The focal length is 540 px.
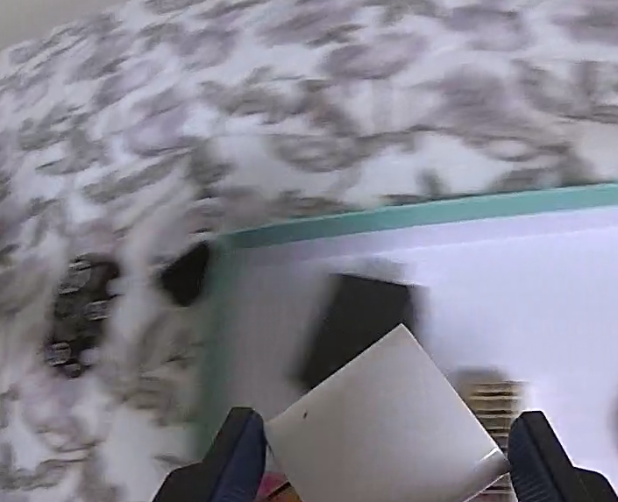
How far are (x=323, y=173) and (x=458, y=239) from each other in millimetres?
87

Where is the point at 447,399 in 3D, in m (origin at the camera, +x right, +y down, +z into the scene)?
(0.029, 0.032, 0.109)

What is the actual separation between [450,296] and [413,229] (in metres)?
0.034

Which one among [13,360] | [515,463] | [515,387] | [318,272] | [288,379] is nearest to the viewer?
[515,463]

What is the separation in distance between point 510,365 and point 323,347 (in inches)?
3.07

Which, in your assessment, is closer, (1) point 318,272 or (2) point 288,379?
(2) point 288,379

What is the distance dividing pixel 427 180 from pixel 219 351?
13.2 centimetres

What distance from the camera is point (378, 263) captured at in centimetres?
25.2

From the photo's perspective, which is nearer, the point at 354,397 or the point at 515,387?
the point at 354,397

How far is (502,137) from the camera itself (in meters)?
0.260

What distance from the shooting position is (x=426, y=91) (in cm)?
30.0

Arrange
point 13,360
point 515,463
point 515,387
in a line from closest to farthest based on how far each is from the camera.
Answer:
point 515,463
point 515,387
point 13,360

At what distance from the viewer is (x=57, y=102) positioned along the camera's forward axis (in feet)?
1.457

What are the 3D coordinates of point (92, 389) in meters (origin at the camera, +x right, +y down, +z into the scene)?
(-0.122, 0.074, 0.275)

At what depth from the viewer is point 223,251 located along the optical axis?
25.2 cm

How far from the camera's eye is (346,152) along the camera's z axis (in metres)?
0.291

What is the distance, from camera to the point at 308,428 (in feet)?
0.378

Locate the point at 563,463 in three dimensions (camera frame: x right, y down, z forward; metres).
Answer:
(0.047, 0.040, 0.087)

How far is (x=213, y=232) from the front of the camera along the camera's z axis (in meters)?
0.299

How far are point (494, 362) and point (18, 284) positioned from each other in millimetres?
309

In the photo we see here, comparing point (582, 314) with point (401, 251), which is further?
point (401, 251)

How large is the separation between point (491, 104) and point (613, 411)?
0.178 metres

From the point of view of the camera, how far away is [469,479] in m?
0.102
